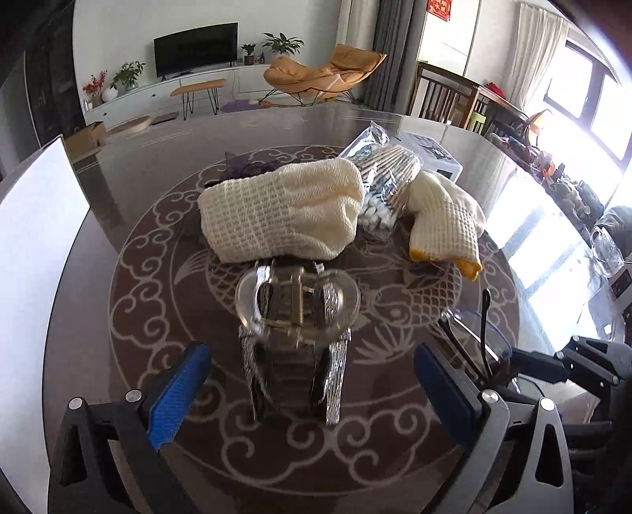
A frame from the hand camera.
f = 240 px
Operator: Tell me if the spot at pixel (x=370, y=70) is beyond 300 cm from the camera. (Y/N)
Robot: N
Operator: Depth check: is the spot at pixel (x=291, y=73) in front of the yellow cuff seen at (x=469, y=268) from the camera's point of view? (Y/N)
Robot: N
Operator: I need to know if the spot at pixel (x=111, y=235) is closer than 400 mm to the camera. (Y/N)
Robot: Y
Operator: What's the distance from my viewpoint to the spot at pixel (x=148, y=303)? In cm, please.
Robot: around 13.7 cm
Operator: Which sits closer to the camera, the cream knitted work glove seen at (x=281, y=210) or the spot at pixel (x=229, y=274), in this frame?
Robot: the cream knitted work glove seen at (x=281, y=210)
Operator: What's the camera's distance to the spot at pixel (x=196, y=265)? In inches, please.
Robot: around 6.2 in
